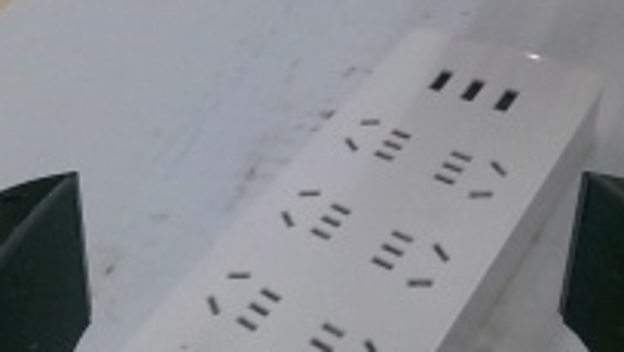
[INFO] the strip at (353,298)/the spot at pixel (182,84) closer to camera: the strip at (353,298)
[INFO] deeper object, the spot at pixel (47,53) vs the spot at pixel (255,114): the spot at pixel (47,53)
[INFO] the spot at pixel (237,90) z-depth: 13.5in
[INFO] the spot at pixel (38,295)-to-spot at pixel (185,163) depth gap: 8.9in
